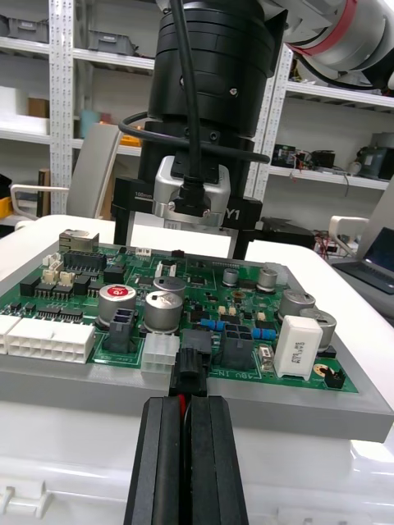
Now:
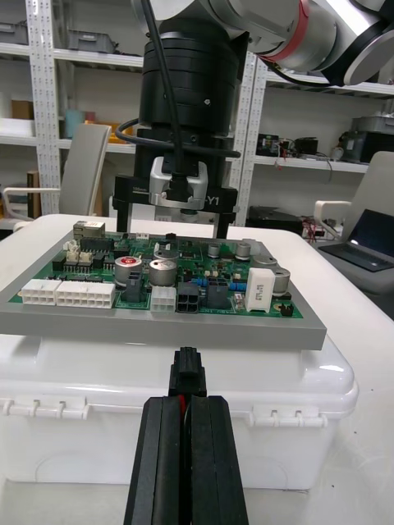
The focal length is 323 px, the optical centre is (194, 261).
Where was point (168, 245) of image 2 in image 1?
[174, 267]
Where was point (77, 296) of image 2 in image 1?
[37, 344]
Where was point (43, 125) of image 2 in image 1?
[58, 124]
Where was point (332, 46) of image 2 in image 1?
[378, 42]
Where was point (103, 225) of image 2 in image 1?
[96, 236]
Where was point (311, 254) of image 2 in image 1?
[330, 274]
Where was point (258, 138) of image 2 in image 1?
[274, 148]
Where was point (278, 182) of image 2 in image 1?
[292, 194]
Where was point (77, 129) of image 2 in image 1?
[89, 128]
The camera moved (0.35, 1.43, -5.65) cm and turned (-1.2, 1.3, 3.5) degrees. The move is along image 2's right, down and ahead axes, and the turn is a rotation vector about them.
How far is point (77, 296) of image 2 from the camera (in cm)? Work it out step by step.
In image 1: (37, 344)
Lens distortion: small
Corrected for the turn = (37, 344) rotated by (1.2, -1.3, -3.5) degrees = (34, 347)
Disparity in y = 347 - 296 = 51 px
Pixels from centre = 347 - 261 = 86 px
Depth = (focal length * move down - pixels from centre * move ahead) / disparity = (323 * 1.43 - 86 * (-5.65)) / 51 = (461.89 - (-485.9)) / 51 = 947.79 / 51 = 18.6 cm
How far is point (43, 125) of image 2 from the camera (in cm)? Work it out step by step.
In image 1: (58, 124)
Lens distortion: small
Corrected for the turn = (58, 124) rotated by (1.2, -1.3, -3.5) degrees = (40, 123)
Disparity in x = 40 - 43 = -3 px, too small to triangulate
Estimated depth: about 223.8 cm
